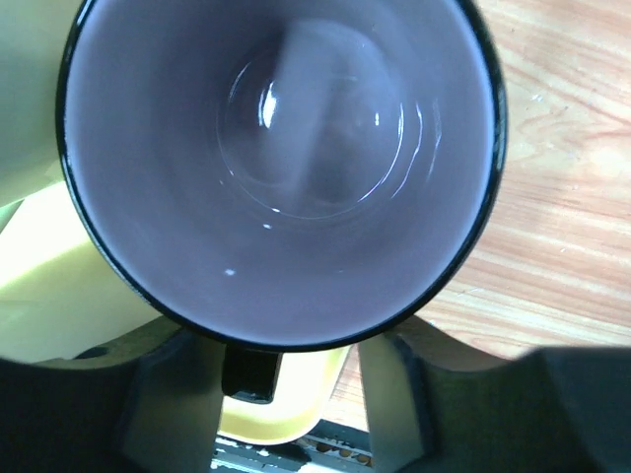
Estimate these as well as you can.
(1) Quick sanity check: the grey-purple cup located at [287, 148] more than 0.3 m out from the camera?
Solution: No
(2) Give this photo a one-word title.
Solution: Mug
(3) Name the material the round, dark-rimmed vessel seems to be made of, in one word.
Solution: Ceramic
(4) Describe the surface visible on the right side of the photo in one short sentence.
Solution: It is a light brown surface with a wood-grain look.
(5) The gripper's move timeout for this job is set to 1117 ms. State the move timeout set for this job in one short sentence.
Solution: The move timeout is 1117 ms.
